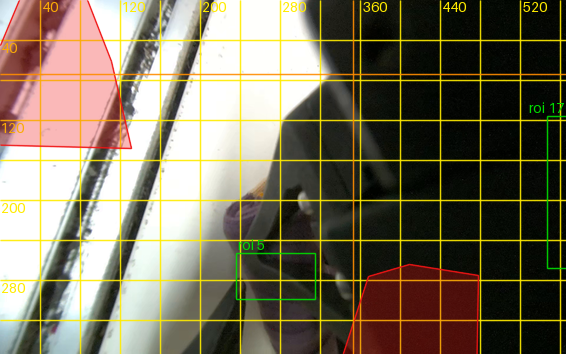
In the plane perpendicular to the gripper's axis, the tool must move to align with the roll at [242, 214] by 2 centimeters left and 3 centimeters up.
